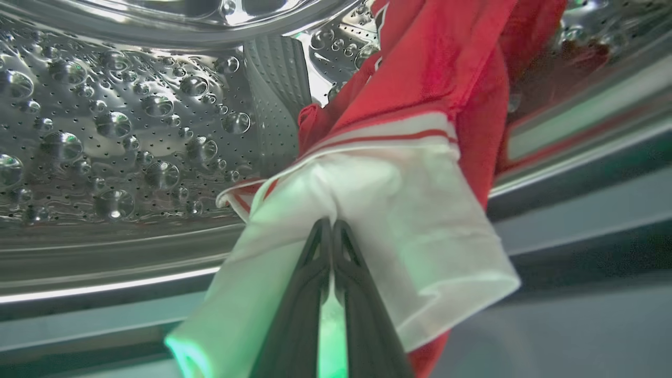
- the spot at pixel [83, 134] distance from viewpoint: 20cm.
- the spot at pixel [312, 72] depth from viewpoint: 27cm.
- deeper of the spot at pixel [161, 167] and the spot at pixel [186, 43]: The spot at pixel [186, 43].
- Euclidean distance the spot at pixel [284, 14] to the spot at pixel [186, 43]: 11cm.
